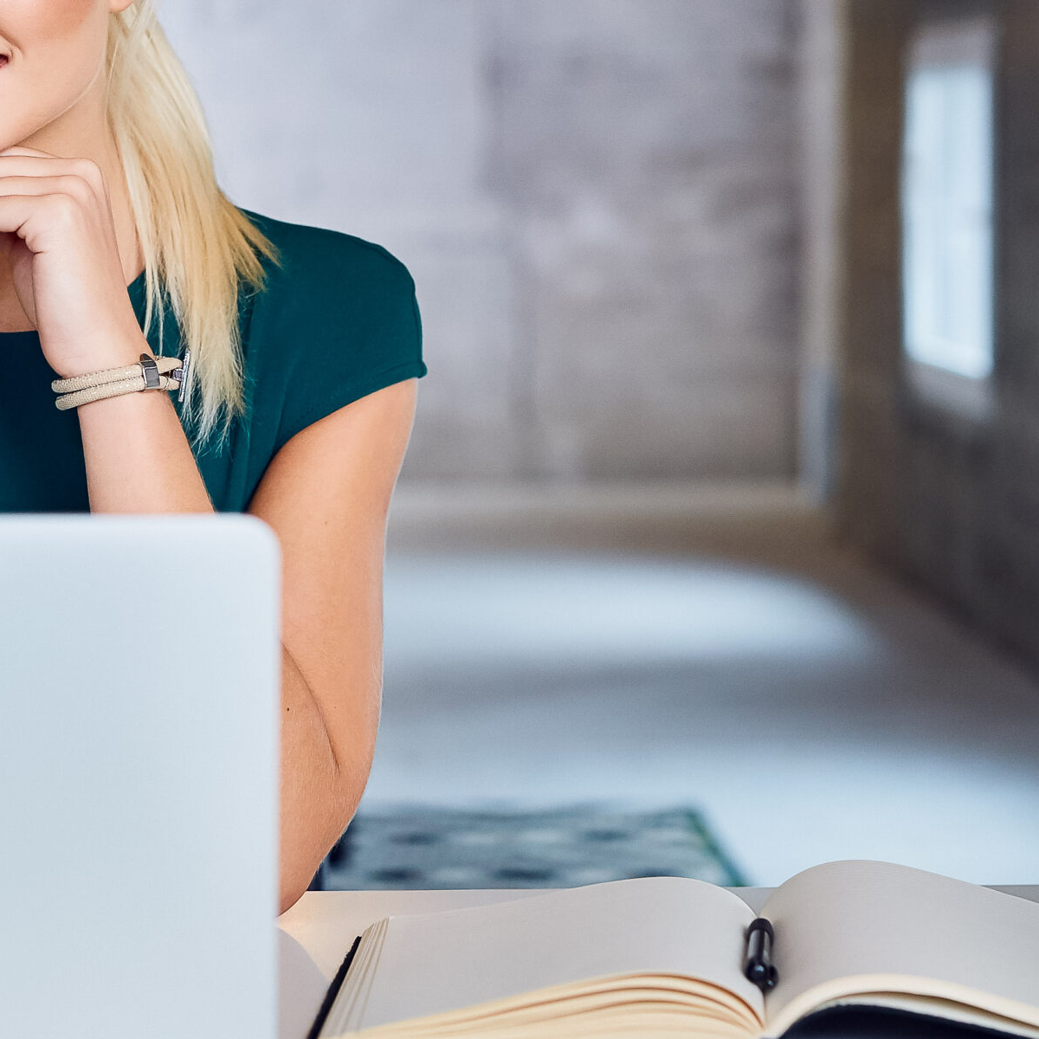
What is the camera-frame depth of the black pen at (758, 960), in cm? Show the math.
Edge pixels: (757, 917), (763, 993)
Real span parallel to the image plane ~ 3.7 cm
Span in pixels = sqrt((763 - 757)**2 + (993 - 917)**2) = 76 px
Focal length ~ 2100 px
Depth = focal length * real span / span in pixels = 2100 * 3.7 / 76 = 102.2 cm
